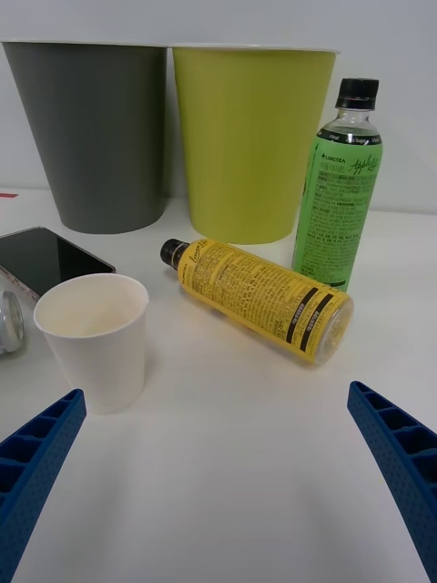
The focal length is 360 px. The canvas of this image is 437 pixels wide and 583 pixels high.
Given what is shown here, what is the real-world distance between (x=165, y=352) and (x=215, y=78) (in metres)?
0.29

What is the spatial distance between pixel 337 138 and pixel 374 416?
0.25m

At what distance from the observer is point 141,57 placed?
398 millimetres

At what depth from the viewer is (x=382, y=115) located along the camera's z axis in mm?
537

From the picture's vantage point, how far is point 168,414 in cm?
26.3

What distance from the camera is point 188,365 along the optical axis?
305 millimetres

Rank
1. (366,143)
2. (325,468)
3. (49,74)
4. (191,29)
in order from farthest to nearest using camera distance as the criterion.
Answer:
(191,29) > (49,74) > (366,143) > (325,468)

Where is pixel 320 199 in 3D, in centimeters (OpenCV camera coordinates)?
(9.3, -8.4, 32.1)

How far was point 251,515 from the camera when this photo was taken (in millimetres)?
207

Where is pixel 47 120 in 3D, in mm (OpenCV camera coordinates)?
(-199, -202, 416)

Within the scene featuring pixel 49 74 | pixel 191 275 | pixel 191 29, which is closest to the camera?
pixel 191 275

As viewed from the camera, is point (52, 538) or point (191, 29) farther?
point (191, 29)

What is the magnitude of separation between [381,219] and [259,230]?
24.3 centimetres

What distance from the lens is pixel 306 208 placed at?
0.34m

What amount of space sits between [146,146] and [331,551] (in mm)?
461

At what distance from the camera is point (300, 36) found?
48.8 centimetres

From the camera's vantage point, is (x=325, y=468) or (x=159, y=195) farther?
(x=159, y=195)

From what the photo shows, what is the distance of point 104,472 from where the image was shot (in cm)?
22.5

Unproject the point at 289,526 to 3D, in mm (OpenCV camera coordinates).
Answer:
(42, 134, 203)

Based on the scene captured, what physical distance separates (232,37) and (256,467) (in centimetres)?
54.0

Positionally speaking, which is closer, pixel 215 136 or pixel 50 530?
pixel 50 530

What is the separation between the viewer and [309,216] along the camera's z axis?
1.108 ft

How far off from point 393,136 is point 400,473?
1.919 ft
